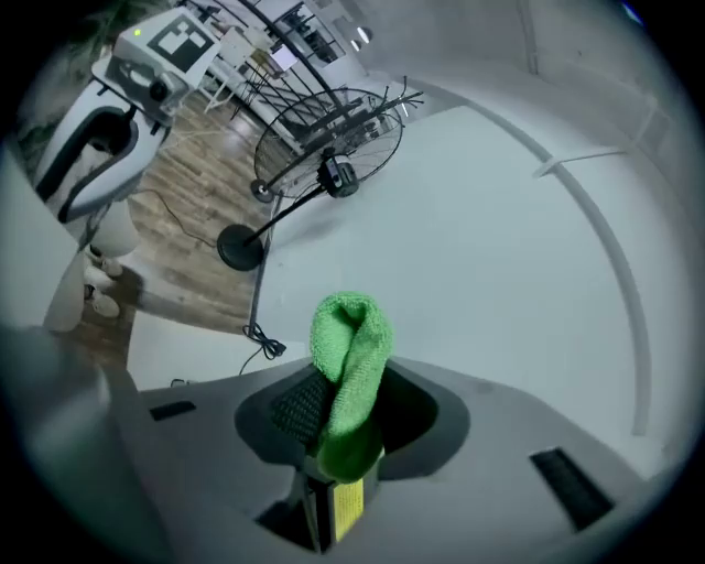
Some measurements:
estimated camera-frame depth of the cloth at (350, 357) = 9 centimetres
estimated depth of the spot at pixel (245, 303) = 119 centimetres
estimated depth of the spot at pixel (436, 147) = 88 centimetres
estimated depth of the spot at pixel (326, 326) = 9 centimetres
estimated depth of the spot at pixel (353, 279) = 82 centimetres
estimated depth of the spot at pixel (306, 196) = 89 centimetres
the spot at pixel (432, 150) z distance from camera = 89 centimetres
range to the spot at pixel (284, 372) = 8 centimetres
